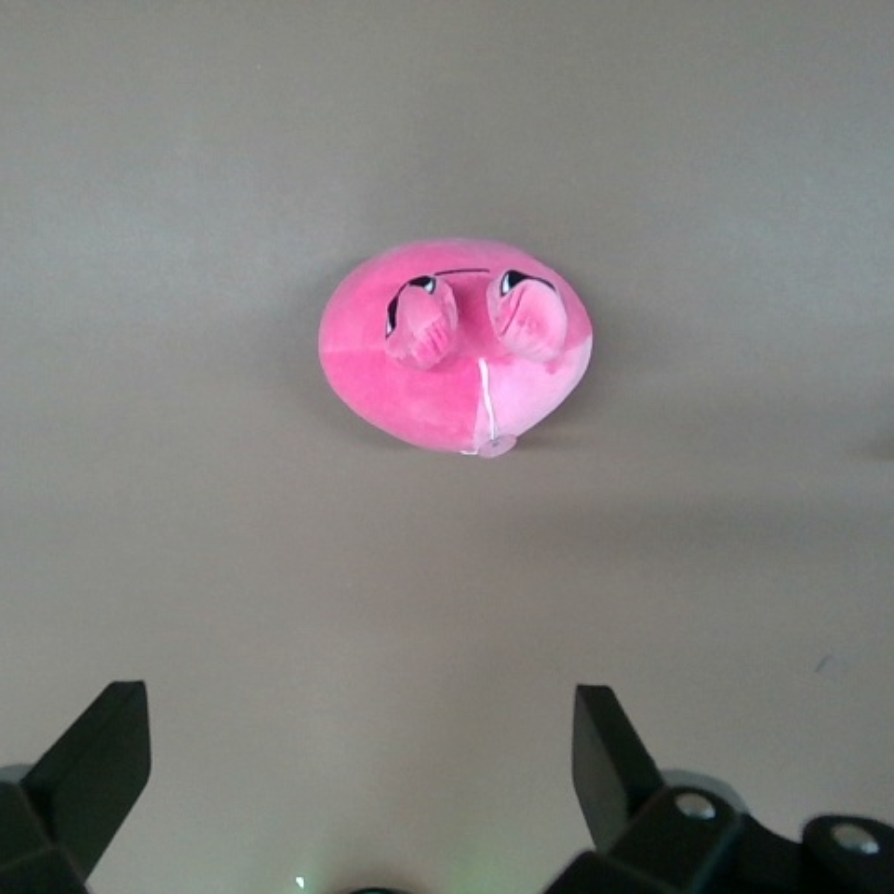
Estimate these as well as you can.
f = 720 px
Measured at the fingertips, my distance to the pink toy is 29 centimetres.
